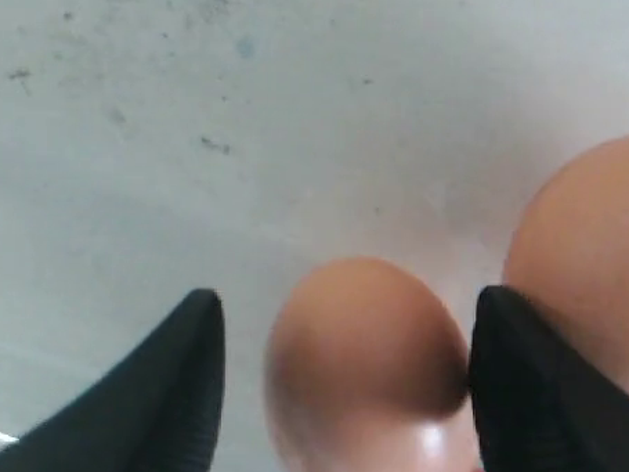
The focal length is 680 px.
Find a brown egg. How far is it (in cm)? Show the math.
Location: (371, 420)
Edge pixels: (266, 388), (466, 388)
Span in pixels = 466 - 266 = 200 px
Real span ≈ 3.5 cm
Depth = focal length × real span / span in pixels = 680 × 3.5 / 200 = 11.9 cm
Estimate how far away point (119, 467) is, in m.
0.069
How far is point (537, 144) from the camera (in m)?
0.143
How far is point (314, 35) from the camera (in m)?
0.137
